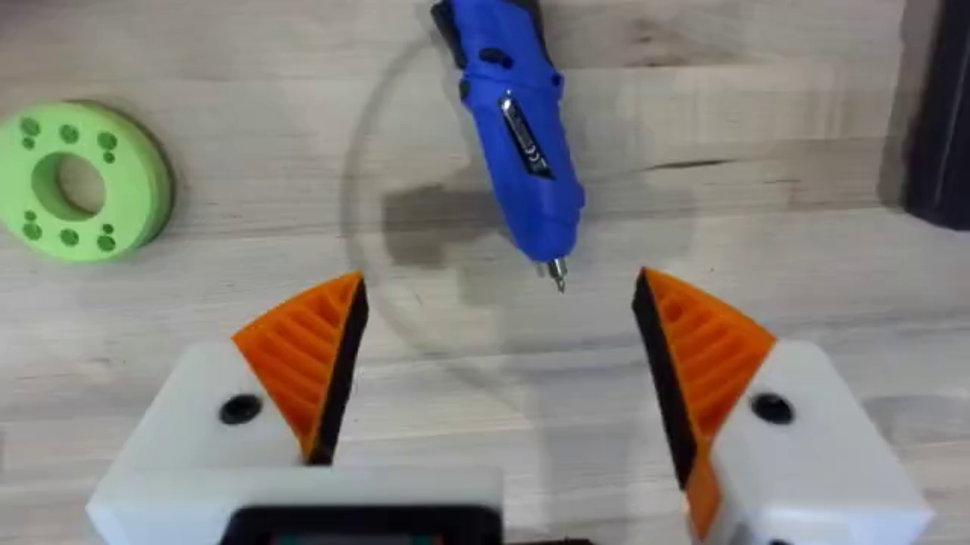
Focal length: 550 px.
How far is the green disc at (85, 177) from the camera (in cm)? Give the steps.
Real size ≈ 8.7 cm
Endpoints: (85, 103), (85, 261)
Size in pixels = 261 - 103 = 158 px
Depth = focal length × real size / size in pixels = 550 × 8.7 / 158 = 30.3 cm
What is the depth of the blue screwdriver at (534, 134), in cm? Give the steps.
Real size ≈ 4.4 cm
Endpoints: (484, 152), (562, 125)
Size in pixels = √((562 - 484)² + (152 - 125)²) = 83 px
Depth = focal length × real size / size in pixels = 550 × 4.4 / 83 = 29.2 cm
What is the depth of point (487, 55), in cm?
28.4
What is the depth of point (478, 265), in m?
0.352
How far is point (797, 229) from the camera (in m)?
0.362
